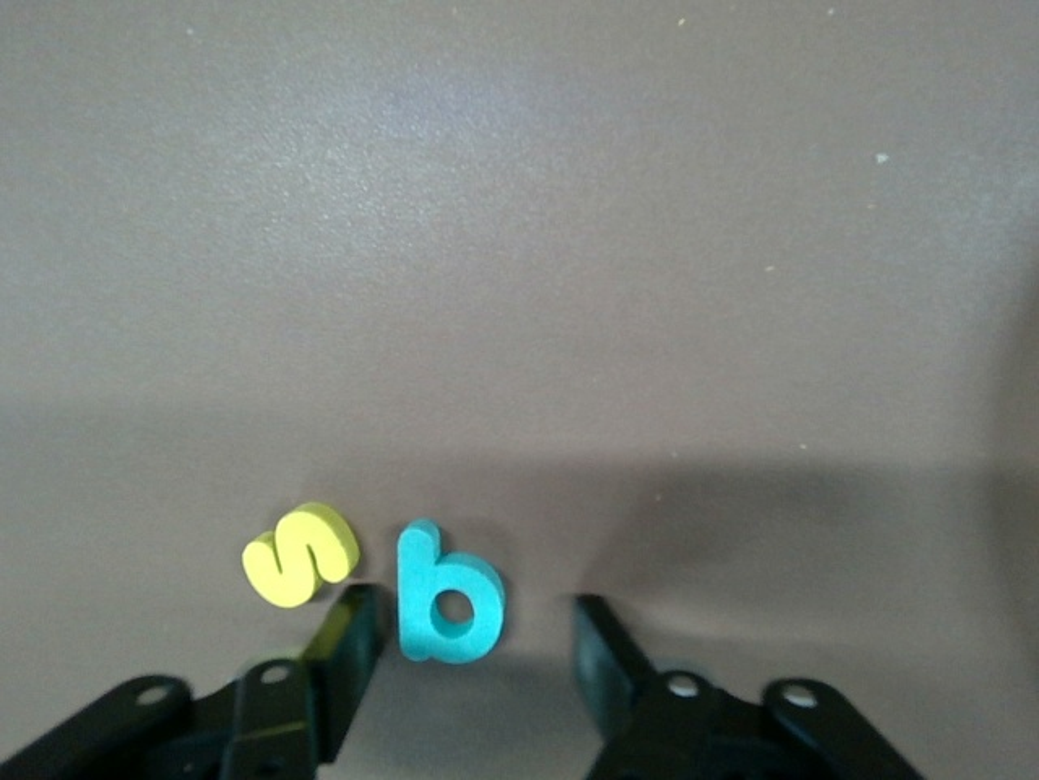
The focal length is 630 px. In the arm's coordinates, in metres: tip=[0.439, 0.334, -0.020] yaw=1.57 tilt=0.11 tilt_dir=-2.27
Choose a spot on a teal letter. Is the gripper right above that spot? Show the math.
Teal letter: at (427, 572)
Where the gripper would land: (482, 621)
Gap right in the picture ≈ -0.008 m
Gap up in the picture ≈ 0.021 m
Picture right, in the arm's axes = (cos(yaw), sin(yaw)) = (cos(1.57), sin(1.57)) = (0.001, 1.000)
Picture up, in the arm's axes = (-sin(yaw), cos(yaw)) = (-1.000, 0.001)
Move = gap right × picture right + gap up × picture up = -0.008 × (0.001, 1.000) + 0.021 × (-1.000, 0.001) = (-0.021, -0.008) m
New position = tip + move = (0.439, 0.334) + (-0.021, -0.008) = (0.418, 0.326) m
Length of the move = √((-0.021)² + (-0.008)²) = 0.022 m
Lined up (within 0.02 m)? 0.022 ≥ 0.02, so no
